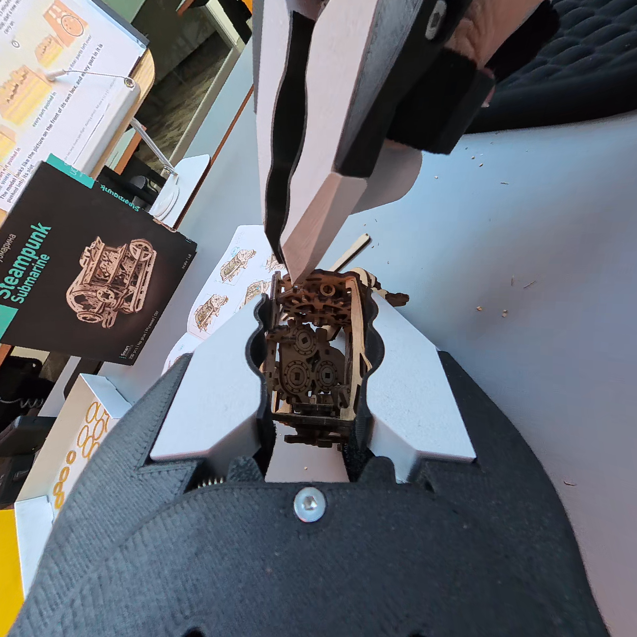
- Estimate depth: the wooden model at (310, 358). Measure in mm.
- 158 millimeters.
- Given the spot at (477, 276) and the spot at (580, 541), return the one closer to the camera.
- The spot at (580, 541).
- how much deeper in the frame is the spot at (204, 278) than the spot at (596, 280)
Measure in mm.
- 221 millimeters.
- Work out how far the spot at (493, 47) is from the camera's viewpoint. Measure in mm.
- 80 millimeters.
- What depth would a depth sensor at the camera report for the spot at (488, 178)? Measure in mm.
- 183 millimeters.
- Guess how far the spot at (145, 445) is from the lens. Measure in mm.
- 64 millimeters.
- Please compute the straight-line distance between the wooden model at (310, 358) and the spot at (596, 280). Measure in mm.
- 152 millimeters.
